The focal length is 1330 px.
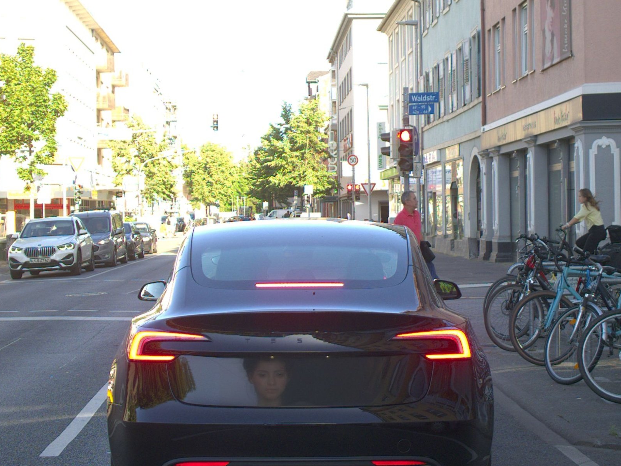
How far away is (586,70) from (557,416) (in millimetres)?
19548

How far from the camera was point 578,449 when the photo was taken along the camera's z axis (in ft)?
27.9

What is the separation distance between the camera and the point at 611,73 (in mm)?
27199

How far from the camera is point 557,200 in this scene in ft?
106

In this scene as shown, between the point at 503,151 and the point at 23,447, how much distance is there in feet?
101

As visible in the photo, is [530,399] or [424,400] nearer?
[424,400]

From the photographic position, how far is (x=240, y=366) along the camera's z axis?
18.7 ft

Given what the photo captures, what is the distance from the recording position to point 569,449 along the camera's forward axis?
8524mm

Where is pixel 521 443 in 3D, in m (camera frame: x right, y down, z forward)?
(1.37, 1.35, 8.62)

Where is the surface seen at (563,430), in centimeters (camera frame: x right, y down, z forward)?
(174, 135, 920)

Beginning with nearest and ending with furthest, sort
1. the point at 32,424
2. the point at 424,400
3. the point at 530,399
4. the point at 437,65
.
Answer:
the point at 424,400 < the point at 32,424 < the point at 530,399 < the point at 437,65

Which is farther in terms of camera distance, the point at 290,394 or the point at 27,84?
the point at 27,84

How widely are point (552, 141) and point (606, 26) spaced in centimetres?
502

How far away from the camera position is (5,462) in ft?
26.5

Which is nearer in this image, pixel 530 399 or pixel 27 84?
pixel 530 399

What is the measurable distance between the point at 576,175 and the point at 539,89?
3.90 metres

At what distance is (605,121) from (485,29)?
15.2 metres

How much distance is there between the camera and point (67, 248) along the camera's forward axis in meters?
34.4

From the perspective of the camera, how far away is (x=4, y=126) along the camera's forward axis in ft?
143

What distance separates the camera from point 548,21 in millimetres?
32020

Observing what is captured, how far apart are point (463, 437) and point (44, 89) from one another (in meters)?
49.4

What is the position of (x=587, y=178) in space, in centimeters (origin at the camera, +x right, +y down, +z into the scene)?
(577, -113, 2778)

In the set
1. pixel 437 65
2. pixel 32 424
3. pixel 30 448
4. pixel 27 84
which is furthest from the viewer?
pixel 437 65
